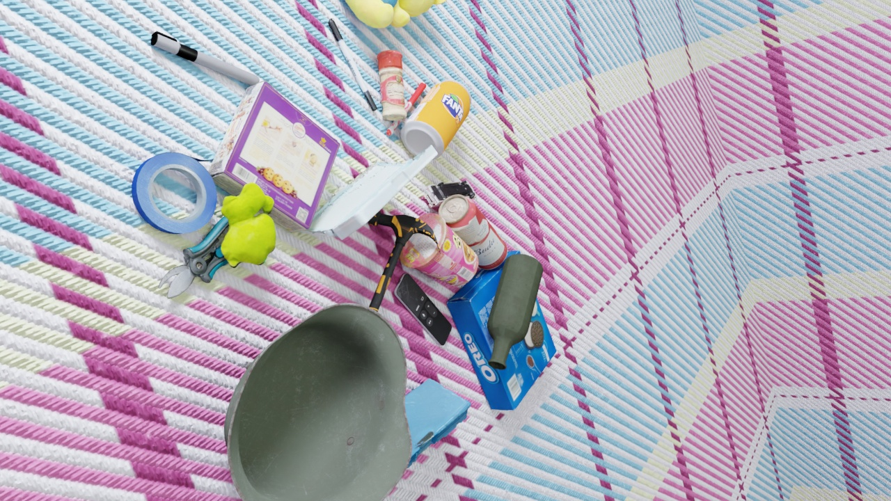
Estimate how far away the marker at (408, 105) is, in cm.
107.8
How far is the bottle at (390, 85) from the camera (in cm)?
103.3
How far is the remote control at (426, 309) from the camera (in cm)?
106.4
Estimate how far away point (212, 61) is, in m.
0.787
